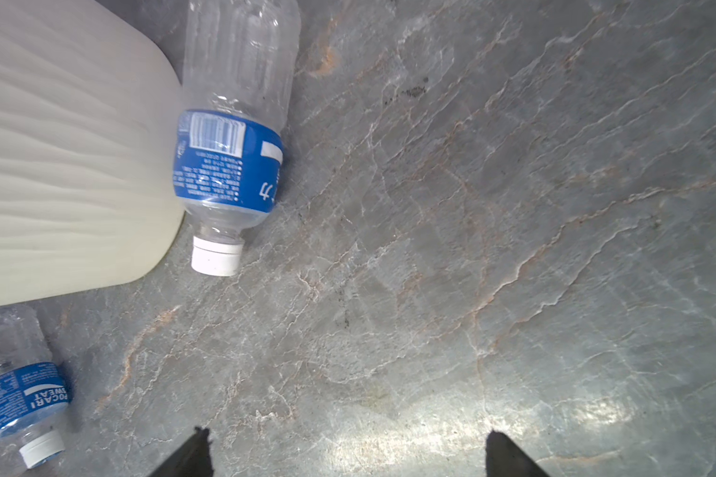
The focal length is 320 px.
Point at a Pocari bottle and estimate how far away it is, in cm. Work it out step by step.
Pixel: (243, 30)
Edge pixels: (178, 129), (279, 138)
Span in pixels = √((279 − 178)² + (138 − 129)²) = 101 px
Physical span ≈ 5.7 cm
Distance = focal length × physical span / span in pixels = 320 × 5.7 / 101 = 18.1 cm
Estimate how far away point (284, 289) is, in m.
0.236
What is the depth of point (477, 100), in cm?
17.7
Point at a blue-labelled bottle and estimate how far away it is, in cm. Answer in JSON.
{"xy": [7, 357], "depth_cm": 32.9}
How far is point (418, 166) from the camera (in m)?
0.192
